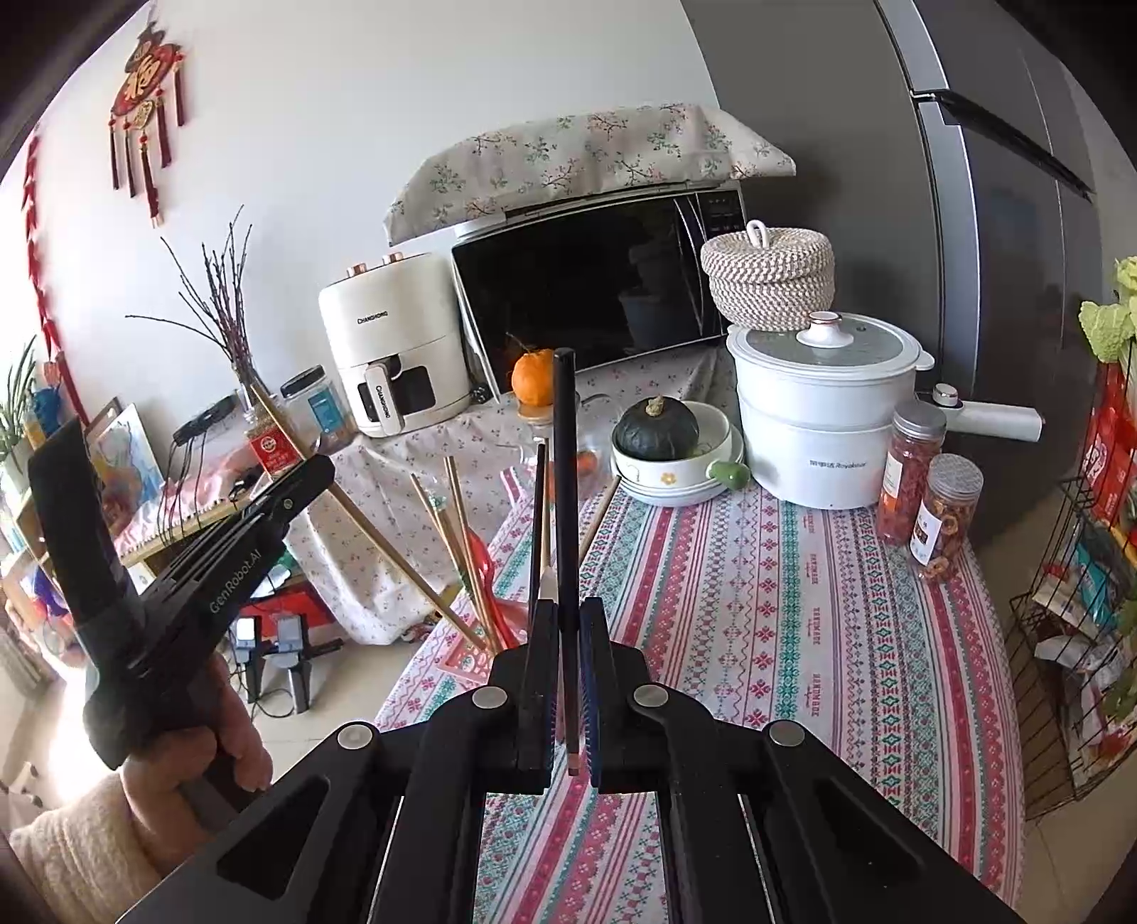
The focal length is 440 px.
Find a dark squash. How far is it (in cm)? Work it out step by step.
Position in the image: (657, 428)
Opposite edges: (615, 428), (698, 428)
Span in the image = 698 − 615 = 83 px
Physical span ≈ 10.0 cm
Distance = focal length × physical span / span in the image = 440 × 10.0 / 83 = 53.0 cm
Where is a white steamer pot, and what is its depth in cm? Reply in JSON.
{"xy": [818, 392], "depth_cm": 35.3}
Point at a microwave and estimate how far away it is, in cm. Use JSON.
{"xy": [605, 277], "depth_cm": 57.5}
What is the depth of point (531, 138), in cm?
42.9
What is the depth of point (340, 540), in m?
0.737
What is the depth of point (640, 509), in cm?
53.4
